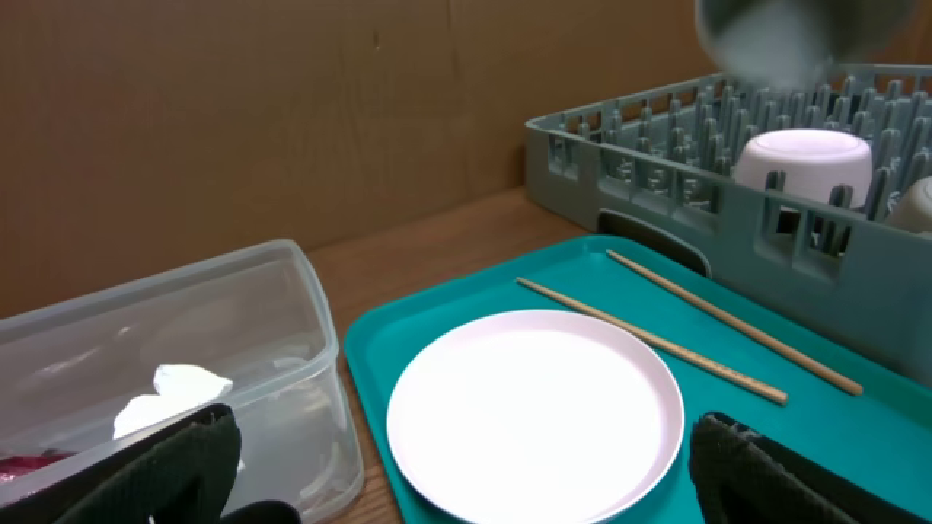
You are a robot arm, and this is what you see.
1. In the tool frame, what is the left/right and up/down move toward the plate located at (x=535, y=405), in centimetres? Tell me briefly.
It's 4.6 cm to the right and 15.6 cm down.
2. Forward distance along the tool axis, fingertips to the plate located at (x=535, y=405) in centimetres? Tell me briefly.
Looks like 17.6 cm.
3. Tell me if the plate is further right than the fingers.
yes
